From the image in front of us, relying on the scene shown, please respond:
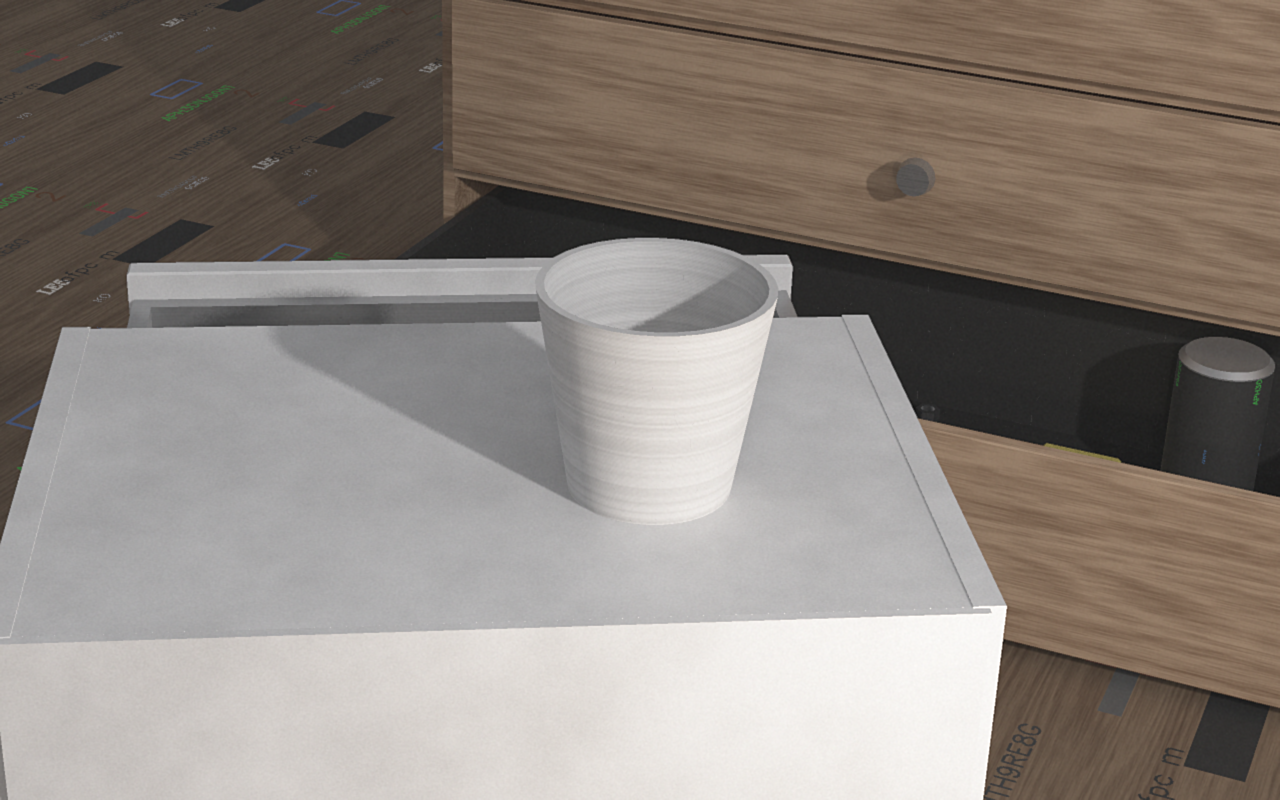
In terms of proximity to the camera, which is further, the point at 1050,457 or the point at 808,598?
the point at 1050,457

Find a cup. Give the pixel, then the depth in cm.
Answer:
[653, 388], 72.1 cm

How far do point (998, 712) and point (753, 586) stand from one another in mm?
720

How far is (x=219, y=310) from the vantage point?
96.0cm

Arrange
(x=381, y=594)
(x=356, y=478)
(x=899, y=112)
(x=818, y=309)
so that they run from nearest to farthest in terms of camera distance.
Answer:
(x=381, y=594) → (x=356, y=478) → (x=899, y=112) → (x=818, y=309)

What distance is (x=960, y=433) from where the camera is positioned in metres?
1.41

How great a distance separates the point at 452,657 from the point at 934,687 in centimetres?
15.5

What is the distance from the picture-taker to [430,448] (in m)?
0.80

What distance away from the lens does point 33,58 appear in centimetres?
247.7

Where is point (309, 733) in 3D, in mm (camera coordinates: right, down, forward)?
(-103, 104, 703)

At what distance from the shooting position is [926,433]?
1.42 m

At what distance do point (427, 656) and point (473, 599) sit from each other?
0.03 m

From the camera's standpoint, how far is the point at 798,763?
728 mm

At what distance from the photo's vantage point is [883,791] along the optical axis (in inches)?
29.03

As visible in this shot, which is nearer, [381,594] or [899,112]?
[381,594]

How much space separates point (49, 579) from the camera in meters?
0.71

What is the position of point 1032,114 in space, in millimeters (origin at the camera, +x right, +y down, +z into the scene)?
(271, -197, 1551)

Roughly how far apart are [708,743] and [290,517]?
159mm
